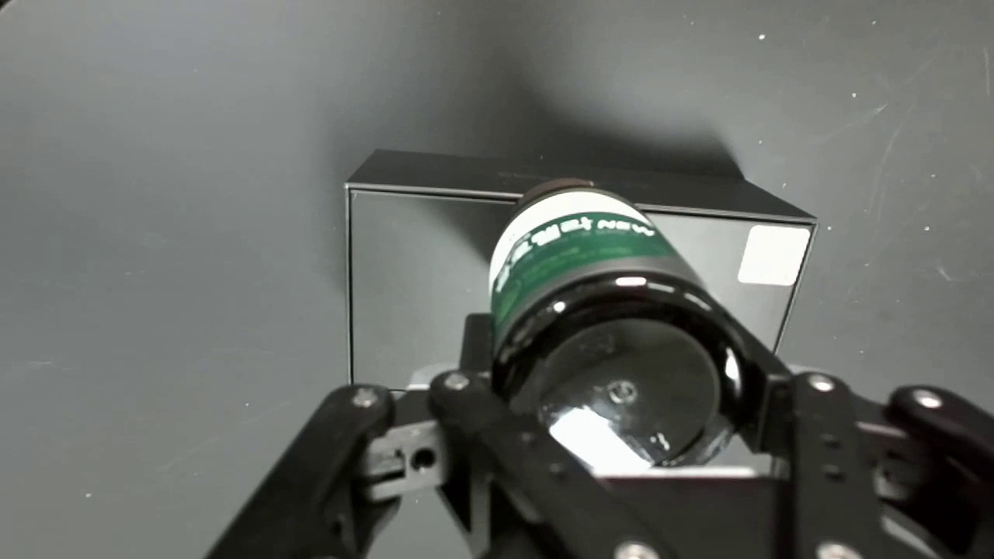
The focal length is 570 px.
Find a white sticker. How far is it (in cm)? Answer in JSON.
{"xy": [778, 243], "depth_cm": 24.3}
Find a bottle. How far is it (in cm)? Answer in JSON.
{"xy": [616, 348], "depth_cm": 12.7}
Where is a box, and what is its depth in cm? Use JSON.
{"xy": [429, 203], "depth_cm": 23.1}
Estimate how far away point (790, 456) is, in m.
0.096
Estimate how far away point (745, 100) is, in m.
0.293
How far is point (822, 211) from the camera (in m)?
0.319
